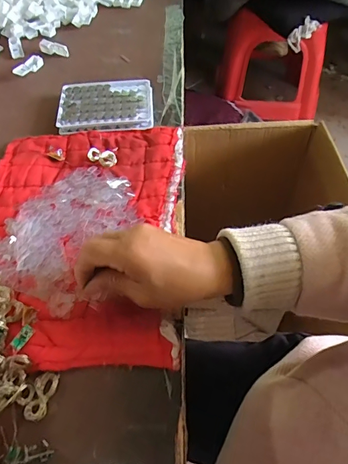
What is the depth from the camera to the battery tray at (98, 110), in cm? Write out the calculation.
Edge pixels: (57, 112), (153, 105)
Real span across the view ≈ 13.8 cm
Span in pixels = sqrt((153 - 57)^2 + (112 - 105)^2) = 96 px
Focal length ≈ 390 px
Depth = focal length * real span / span in pixels = 390 * 13.8 / 96 = 56.1 cm
